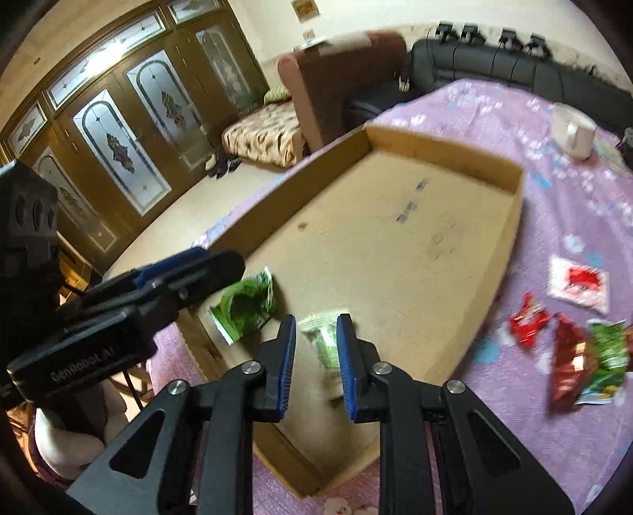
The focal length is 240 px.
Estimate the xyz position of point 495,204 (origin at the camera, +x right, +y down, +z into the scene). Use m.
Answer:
(0.164, -0.053, 0.171)

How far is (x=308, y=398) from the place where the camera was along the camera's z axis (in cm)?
13.3

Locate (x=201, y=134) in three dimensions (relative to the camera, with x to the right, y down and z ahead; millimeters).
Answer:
(-1318, -1498, 2336)

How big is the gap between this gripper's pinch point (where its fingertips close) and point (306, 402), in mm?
49

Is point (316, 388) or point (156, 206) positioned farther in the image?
point (156, 206)

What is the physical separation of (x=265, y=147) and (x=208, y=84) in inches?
57.85

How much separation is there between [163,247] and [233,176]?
97.8cm

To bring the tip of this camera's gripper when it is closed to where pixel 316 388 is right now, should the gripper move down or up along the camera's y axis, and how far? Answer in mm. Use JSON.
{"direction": "down", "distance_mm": 40}

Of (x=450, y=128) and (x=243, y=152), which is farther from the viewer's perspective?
(x=243, y=152)

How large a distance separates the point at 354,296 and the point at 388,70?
5.379ft

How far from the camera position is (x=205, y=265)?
0.116m

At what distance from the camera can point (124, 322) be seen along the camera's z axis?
0.210 ft

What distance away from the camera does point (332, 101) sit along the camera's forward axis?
110.2 centimetres

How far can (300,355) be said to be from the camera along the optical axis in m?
0.153

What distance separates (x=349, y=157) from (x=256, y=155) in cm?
188.5

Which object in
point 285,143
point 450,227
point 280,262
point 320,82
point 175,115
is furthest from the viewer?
point 175,115

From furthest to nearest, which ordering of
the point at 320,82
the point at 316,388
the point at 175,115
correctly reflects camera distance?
1. the point at 175,115
2. the point at 320,82
3. the point at 316,388

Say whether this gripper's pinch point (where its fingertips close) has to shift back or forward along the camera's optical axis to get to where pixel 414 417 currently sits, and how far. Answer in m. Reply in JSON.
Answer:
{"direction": "back", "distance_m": 0.076}

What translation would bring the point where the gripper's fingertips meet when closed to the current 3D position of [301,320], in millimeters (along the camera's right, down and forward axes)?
(-10, 4, 40)

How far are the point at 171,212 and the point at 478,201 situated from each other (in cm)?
283.2

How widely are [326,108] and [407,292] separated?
1.276 metres

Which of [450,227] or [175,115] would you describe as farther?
[175,115]

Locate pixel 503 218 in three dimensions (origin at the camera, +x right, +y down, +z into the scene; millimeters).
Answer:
(160, -37, 159)

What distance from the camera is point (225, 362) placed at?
0.168 m

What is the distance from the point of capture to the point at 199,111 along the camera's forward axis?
2.169 metres

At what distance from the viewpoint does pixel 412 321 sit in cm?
14.2

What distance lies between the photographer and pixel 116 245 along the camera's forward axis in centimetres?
221.0
